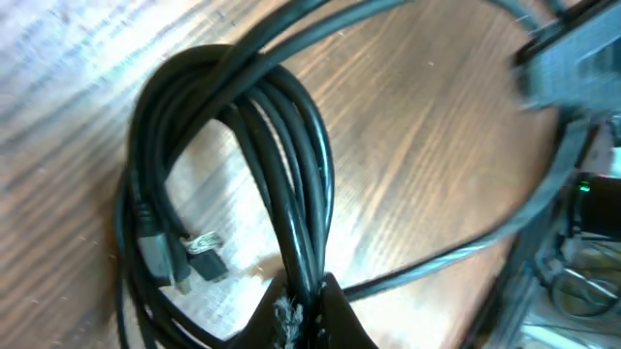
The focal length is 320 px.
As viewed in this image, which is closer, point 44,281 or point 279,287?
point 279,287

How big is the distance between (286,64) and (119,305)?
151 millimetres

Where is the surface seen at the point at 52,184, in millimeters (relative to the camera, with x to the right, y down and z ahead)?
(-110, 4, 133)

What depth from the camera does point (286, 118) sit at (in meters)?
0.087

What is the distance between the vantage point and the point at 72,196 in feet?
0.449

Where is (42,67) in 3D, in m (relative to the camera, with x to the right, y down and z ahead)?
(-0.109, -0.044, 0.127)

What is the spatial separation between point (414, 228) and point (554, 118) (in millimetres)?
252

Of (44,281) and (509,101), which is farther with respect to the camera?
(509,101)

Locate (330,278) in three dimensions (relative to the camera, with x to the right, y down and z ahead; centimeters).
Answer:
(0.5, 2.8, 8.6)

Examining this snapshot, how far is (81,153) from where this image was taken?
137 millimetres

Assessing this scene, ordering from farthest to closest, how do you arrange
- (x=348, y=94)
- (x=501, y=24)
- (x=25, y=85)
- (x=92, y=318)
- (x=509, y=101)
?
(x=509, y=101) → (x=501, y=24) → (x=348, y=94) → (x=92, y=318) → (x=25, y=85)

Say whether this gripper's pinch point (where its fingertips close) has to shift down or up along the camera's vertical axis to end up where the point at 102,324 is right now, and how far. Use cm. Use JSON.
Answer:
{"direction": "down", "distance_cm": 3.7}

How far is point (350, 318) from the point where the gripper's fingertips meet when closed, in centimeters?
3.2

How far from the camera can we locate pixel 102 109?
0.455ft

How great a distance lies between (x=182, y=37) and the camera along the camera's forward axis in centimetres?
15.2

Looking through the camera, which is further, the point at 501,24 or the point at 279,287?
the point at 501,24

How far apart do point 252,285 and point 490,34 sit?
0.290 meters

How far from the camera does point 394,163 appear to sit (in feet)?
0.775

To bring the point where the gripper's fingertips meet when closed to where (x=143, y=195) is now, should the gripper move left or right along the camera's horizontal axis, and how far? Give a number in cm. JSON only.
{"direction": "left", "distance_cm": 6.4}

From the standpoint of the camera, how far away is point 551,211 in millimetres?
331

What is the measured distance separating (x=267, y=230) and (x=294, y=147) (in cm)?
11.2

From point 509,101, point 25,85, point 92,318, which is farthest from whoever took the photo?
point 509,101

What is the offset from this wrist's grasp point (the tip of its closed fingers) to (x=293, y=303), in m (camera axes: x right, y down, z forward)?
(-0.004, -0.002, -0.017)

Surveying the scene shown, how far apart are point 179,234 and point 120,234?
0.028m

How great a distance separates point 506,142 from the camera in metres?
0.315

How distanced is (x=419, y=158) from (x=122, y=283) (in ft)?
0.700

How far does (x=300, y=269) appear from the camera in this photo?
0.077 m
